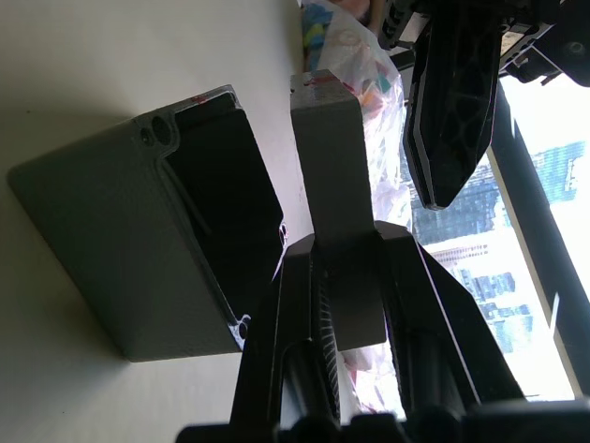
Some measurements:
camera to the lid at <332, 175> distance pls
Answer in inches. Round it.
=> 3 in
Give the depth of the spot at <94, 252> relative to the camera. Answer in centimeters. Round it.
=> 10 cm
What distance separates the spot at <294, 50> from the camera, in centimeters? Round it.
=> 50 cm
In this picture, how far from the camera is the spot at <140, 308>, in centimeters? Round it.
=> 11 cm
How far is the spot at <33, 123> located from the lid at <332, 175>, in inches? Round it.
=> 4 in
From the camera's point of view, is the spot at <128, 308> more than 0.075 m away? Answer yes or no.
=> yes
